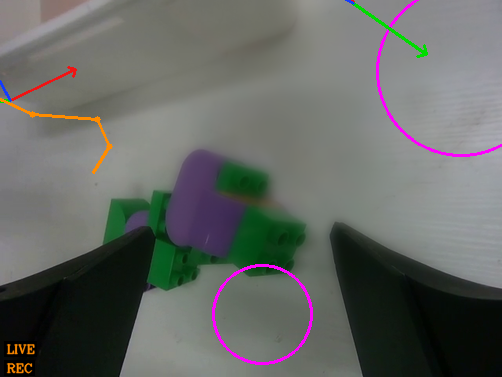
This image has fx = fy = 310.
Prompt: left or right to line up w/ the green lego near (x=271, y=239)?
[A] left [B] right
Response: [B]

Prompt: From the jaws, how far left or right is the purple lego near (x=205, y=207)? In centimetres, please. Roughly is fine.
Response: Left by 2 centimetres.

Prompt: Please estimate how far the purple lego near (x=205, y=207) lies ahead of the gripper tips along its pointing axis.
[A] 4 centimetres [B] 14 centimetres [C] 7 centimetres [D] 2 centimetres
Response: [D]

